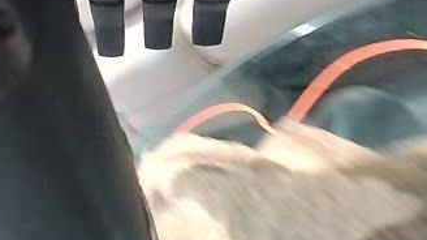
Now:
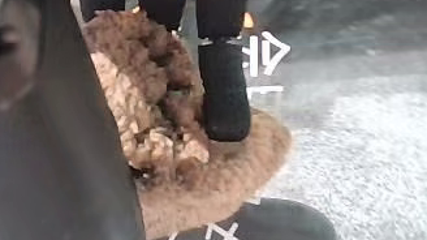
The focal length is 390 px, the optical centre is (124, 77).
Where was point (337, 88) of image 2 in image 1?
out of view
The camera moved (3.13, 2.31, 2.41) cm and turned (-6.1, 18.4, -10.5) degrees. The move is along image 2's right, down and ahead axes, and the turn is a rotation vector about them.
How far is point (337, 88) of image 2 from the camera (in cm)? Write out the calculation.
In image 1: out of view, so can't triangulate
Estimated depth ≈ 14.0 cm
